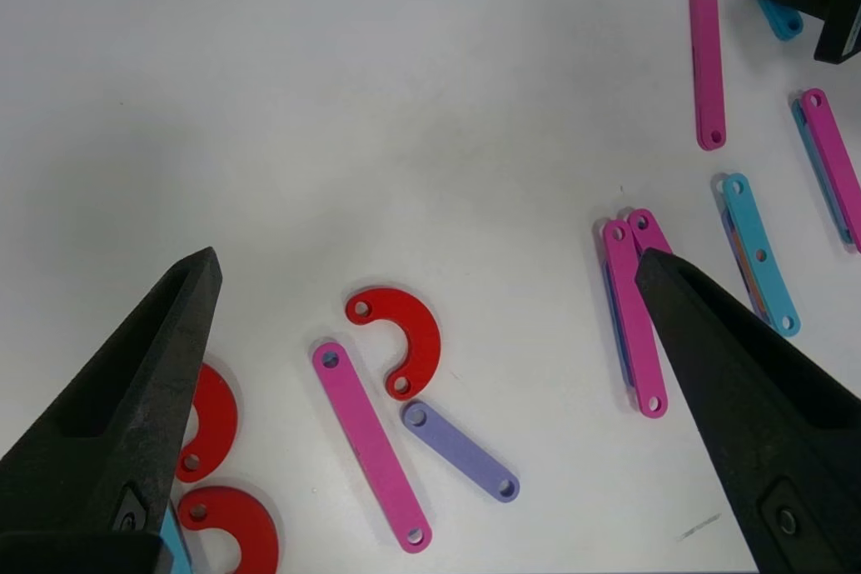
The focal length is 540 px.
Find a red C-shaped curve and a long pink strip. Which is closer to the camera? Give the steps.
Red C-shaped curve: pixel (206, 451), depth ~ 29.1 cm
Long pink strip: pixel (619, 245), depth ~ 34.8 cm
Compare the depths: 29.1 < 34.8
Answer: red C-shaped curve
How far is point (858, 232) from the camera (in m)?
0.391
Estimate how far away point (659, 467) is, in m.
0.354
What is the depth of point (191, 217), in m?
0.305
